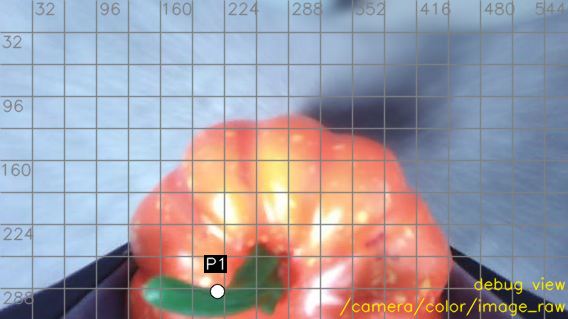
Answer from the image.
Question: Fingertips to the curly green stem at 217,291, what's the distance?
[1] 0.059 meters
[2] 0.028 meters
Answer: [1] 0.059 meters

